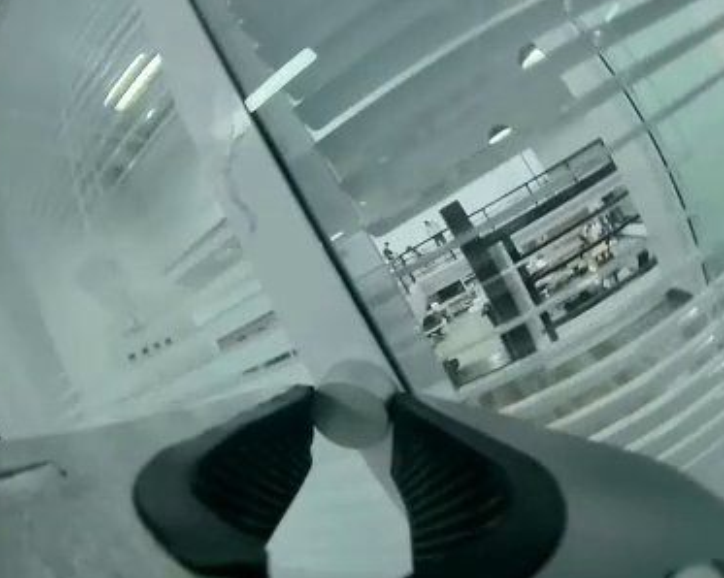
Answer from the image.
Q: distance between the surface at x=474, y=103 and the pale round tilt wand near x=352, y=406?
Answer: around 138 millimeters
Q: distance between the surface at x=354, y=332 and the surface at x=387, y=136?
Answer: around 88 millimeters
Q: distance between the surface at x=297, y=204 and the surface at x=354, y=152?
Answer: around 42 millimeters
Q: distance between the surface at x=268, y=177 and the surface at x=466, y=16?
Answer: around 120 millimeters
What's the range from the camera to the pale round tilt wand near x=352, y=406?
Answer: around 112 millimeters
